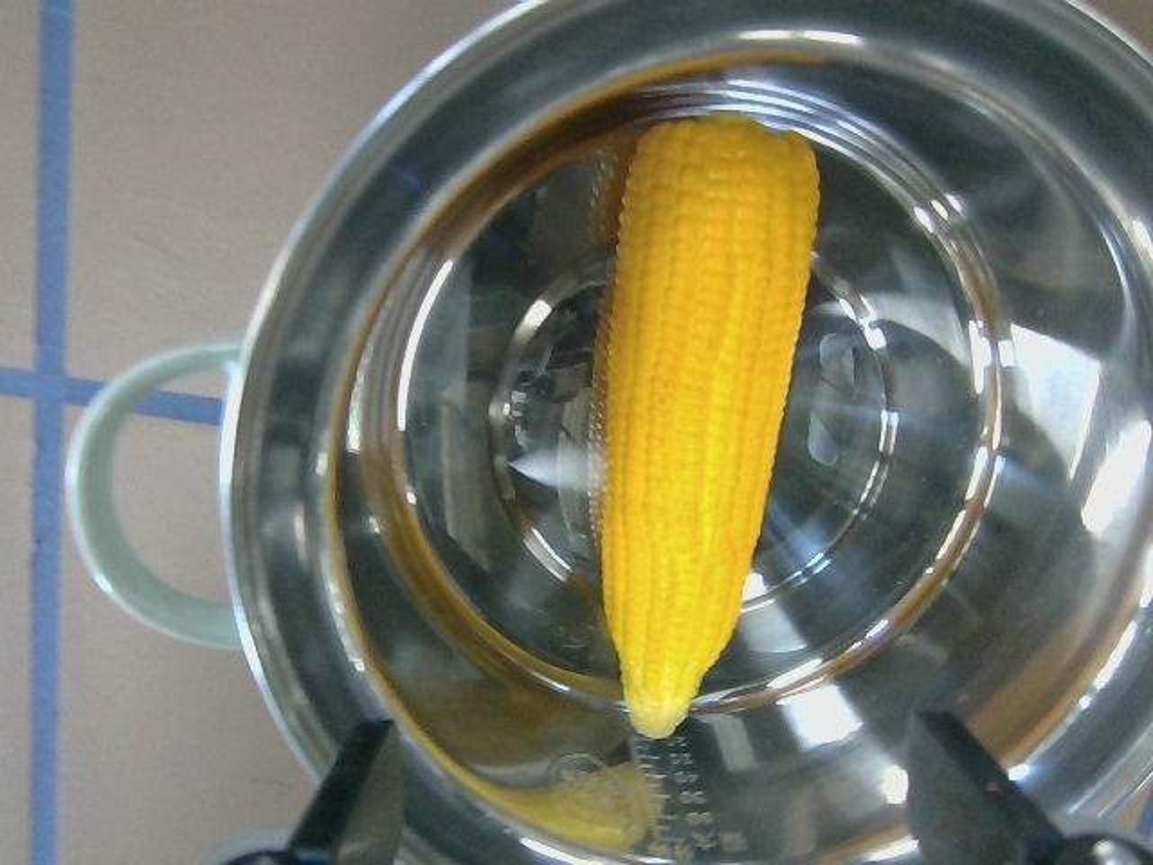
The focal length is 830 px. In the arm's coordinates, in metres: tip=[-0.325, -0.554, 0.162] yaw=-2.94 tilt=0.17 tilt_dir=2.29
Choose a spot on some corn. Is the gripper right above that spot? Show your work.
Corn: at (717, 211)
Spot straight below the gripper: (596, 552)
Error right in the picture ≈ 0.028 m
Error up in the picture ≈ 0.097 m
Picture right, in the arm's axes = (cos(yaw), sin(yaw)) = (cos(-2.94), sin(-2.94)) = (-0.980, -0.200)
Picture up, in the arm's axes = (-sin(yaw), cos(yaw)) = (0.200, -0.980)
Move = error right × picture right + error up × picture up = 0.028 × (-0.980, -0.200) + 0.097 × (0.200, -0.980) = (-0.008, -0.101) m
New position = tip + move = (-0.325, -0.554) + (-0.008, -0.101) = (-0.333, -0.655) m
Distance to move = √((-0.008)² + (-0.101)²) = 0.101 m
Lined up (within 0.02 m)? 0.101 ≥ 0.02, so no
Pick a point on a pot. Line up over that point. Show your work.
Pot: at (950, 563)
Spot straight below the gripper: (596, 552)
Error right in the picture ≈ 0.113 m
Error up in the picture ≈ -0.011 m
Picture right, in the arm's axes = (cos(yaw), sin(yaw)) = (cos(-2.94), sin(-2.94)) = (-0.980, -0.200)
Picture up, in the arm's axes = (-sin(yaw), cos(yaw)) = (0.200, -0.980)
Move = error right × picture right + error up × picture up = 0.113 × (-0.980, -0.200) + (-0.011) × (0.200, -0.980) = (-0.113, -0.012) m
New position = tip + move = (-0.325, -0.554) + (-0.113, -0.012) = (-0.438, -0.566) m
Distance to move = √((-0.113)² + (-0.012)²) = 0.114 m
Already lined up (within 0.02 m)? 0.114 ≥ 0.02, so no
